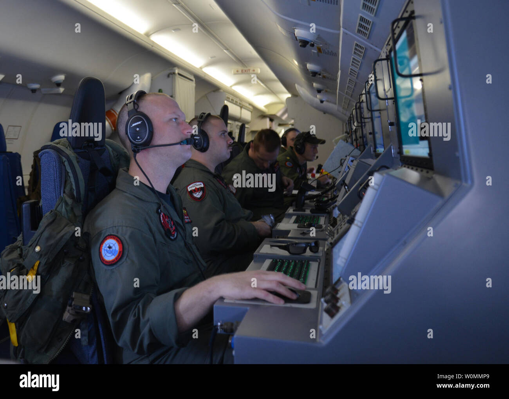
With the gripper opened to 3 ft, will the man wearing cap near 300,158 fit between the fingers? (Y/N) Y
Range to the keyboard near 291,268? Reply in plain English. The keyboard near 291,268 appears at a camera distance of 5.5 ft.
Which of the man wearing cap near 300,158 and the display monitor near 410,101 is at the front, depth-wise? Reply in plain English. Of the man wearing cap near 300,158 and the display monitor near 410,101, the one in front from the camera's view is the display monitor.
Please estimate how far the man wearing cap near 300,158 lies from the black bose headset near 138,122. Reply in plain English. The 3D distance between the man wearing cap near 300,158 and the black bose headset near 138,122 comes to 10.3 ft.
